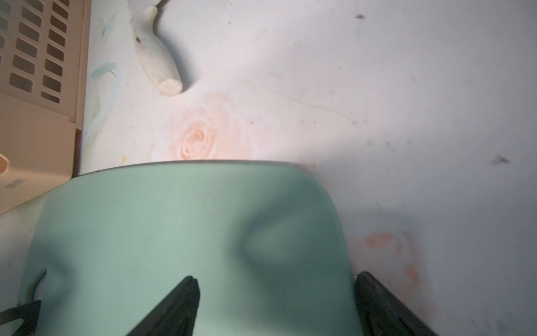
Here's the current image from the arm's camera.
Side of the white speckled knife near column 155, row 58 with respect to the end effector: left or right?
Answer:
left
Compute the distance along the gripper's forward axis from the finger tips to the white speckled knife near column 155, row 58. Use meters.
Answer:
0.115
